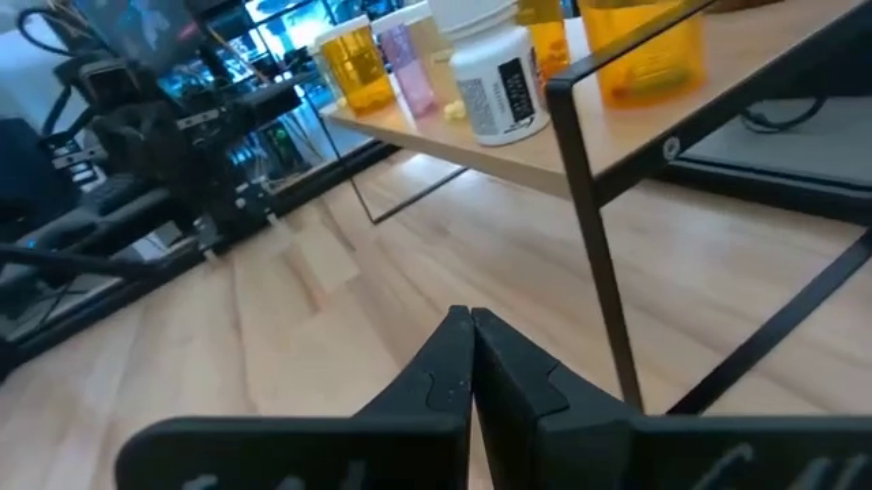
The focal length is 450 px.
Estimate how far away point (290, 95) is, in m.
1.131
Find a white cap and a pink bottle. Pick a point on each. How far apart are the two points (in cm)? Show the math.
White cap: pixel (458, 26), depth ≈ 18.2 cm
Pink bottle: pixel (406, 60), depth ≈ 27.2 cm
Difference across the image ≈ 3.6 cm
Depth difference = 27.2 - 18.2 = 9.0 cm
Total distance = √(difference across the image² + depth difference²) = √(3.6² + 9.0²) = 9.7 cm
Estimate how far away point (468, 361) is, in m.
0.076
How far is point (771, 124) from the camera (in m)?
1.861
